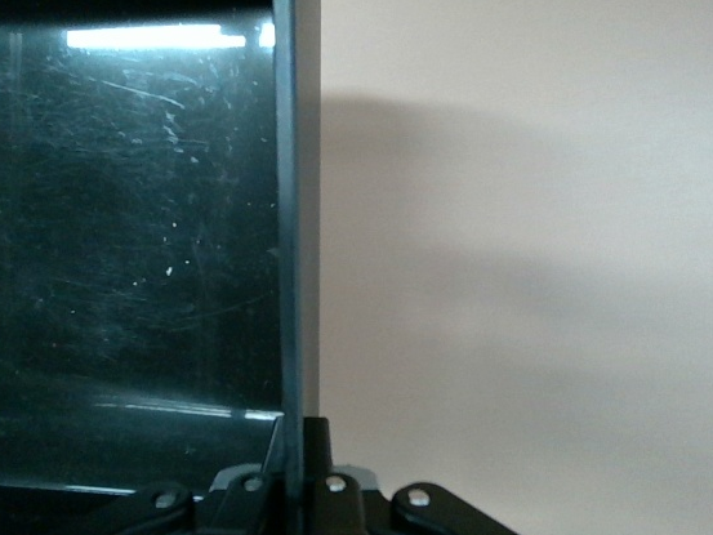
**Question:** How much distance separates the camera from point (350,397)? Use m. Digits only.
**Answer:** 0.343

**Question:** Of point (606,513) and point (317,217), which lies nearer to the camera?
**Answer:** point (317,217)

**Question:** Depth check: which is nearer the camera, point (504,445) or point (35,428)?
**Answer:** point (35,428)

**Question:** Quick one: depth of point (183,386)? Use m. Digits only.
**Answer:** 0.208

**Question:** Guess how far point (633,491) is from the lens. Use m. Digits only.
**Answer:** 0.351

